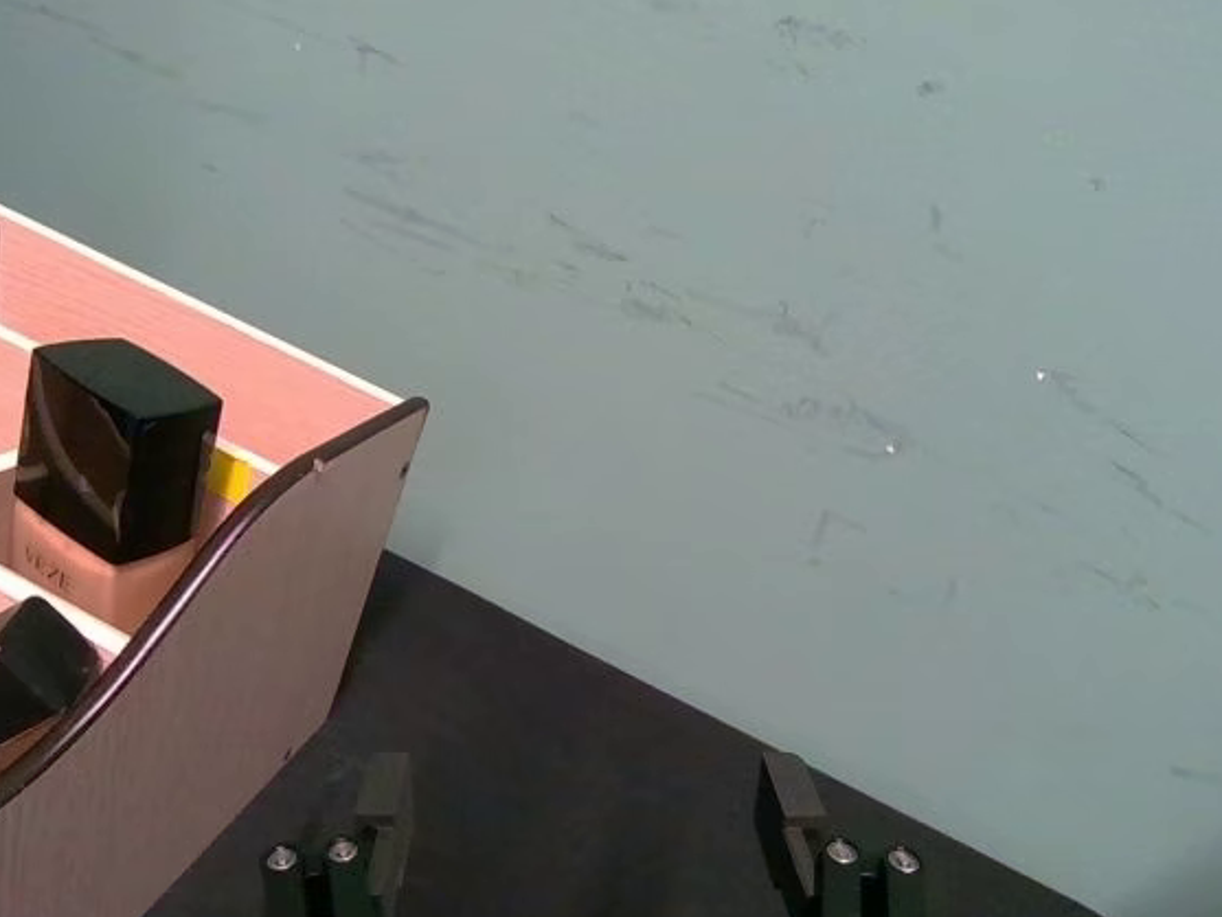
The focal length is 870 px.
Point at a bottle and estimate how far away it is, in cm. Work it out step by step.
Pixel: (119, 428)
Opposite edges: (17, 464), (200, 500)
Apparent span = √((200 - 17)² + (500 - 464)²) = 187 px
Physical span ≈ 4.2 cm
Depth = focal length · physical span / apparent span = 870 · 4.2 / 187 = 19.5 cm
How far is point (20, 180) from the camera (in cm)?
45.6
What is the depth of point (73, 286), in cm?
29.2
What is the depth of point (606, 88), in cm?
35.2
